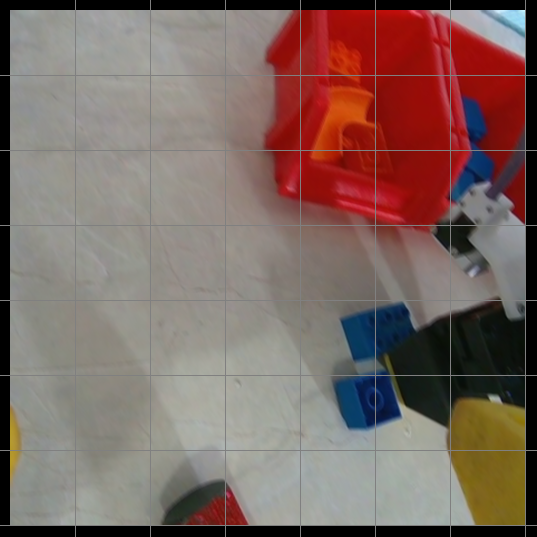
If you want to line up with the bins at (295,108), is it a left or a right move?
right
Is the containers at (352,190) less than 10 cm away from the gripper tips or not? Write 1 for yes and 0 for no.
0
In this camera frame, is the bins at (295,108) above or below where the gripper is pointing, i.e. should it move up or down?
up
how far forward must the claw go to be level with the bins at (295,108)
about 24.9 cm
